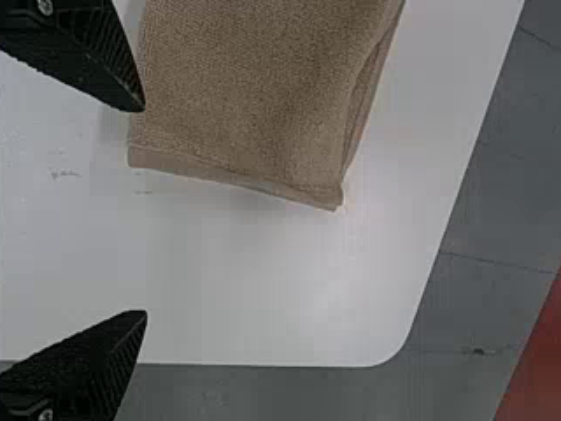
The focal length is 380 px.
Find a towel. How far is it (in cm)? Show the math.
Position in the image: (260, 69)
Edges: (138, 56), (368, 105)
Size in the image = √((368 - 138)² + (105 - 56)²) = 235 px
True size ≈ 16.3 cm
Distance = focal length × true size / size in the image = 380 × 16.3 / 235 = 26.4 cm
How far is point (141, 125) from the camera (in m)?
0.236
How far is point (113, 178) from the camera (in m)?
0.253
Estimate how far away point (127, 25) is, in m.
0.233
